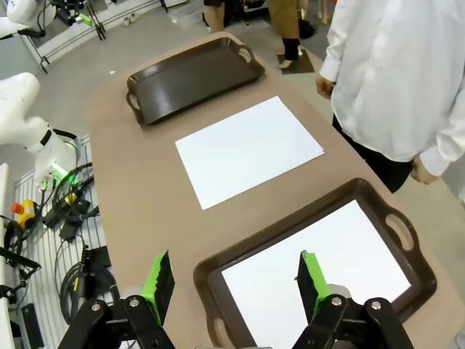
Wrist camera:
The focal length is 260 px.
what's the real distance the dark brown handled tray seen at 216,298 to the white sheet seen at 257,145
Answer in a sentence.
My estimate is 0.348 m.
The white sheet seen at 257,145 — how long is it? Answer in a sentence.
I'd say 0.295 m.
